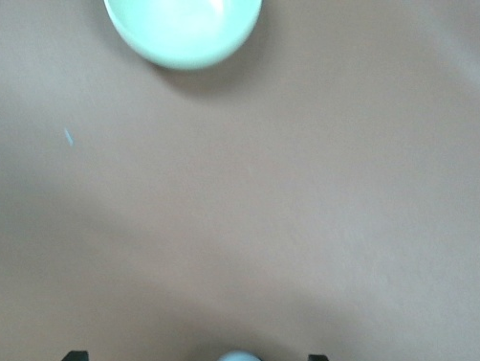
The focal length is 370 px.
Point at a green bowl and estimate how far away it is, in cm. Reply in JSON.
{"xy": [177, 33], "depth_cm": 34.6}
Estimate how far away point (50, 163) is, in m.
0.367
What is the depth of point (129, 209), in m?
0.375
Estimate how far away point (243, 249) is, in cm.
38.3
